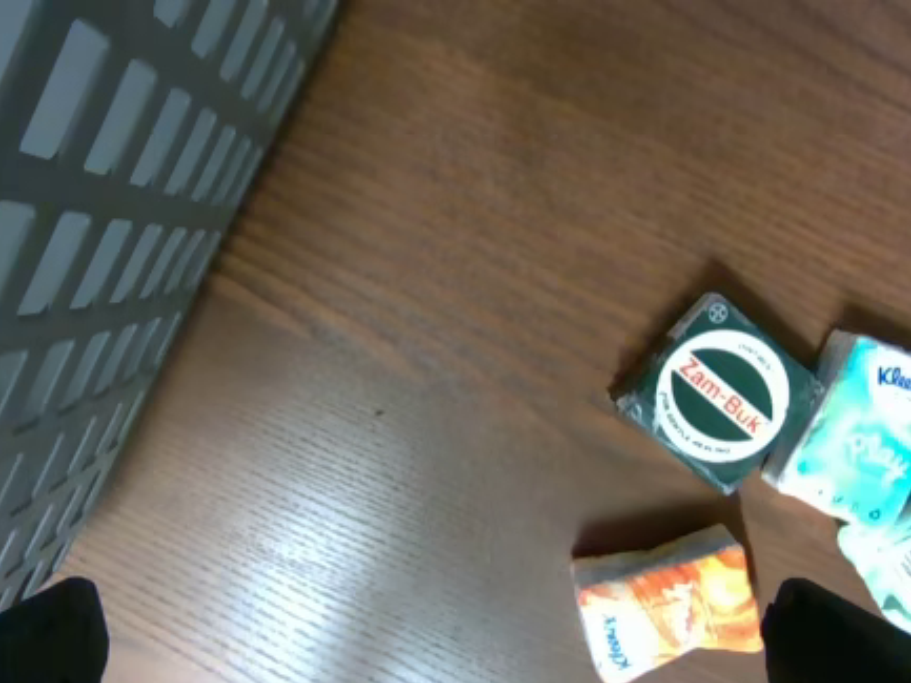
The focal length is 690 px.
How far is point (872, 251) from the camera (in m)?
0.300
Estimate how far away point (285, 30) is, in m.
0.241
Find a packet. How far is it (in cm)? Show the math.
Location: (663, 597)
Opposite edges: (583, 626), (750, 585)
Span in pixels = √((750 − 583)² + (626 − 585)²) = 172 px
Physical span ≈ 7.3 cm
Distance from the camera = focal length × physical span / span in pixels = 690 × 7.3 / 172 = 29.3 cm
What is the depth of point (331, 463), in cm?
32.7
